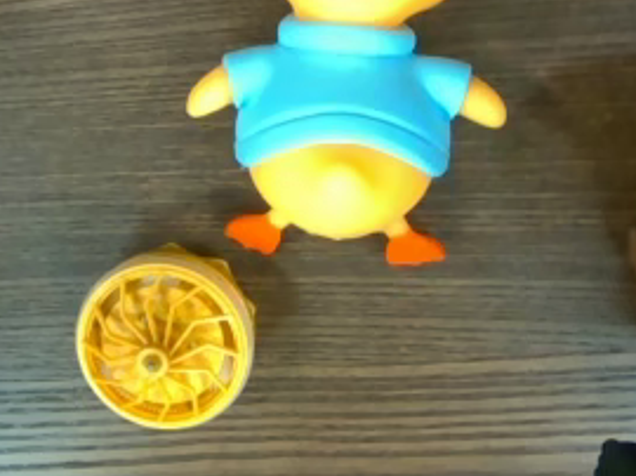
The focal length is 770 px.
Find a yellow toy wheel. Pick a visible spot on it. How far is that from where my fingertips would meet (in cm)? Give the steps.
Where the fingertips would meet: pixel (215, 473), depth ≈ 9.5 cm
Yellow toy wheel: pixel (168, 312), depth ≈ 21.7 cm
Forward = object depth − fingertip depth = 21.7 − 9.5 = 12.2 cm
Right of the fingertips ≈ -1.3 cm
Down from the fingertips ≈ -0.1 cm
Straight-line distance = √(forward² + right² + down²) = √(12.2² + (-1.3)² + (-0.1)²) = 12.3 cm
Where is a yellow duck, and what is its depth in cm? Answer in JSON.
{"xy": [347, 102], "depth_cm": 17.8}
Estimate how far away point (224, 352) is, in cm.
21.5
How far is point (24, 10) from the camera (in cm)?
22.9
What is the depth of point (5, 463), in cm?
25.8
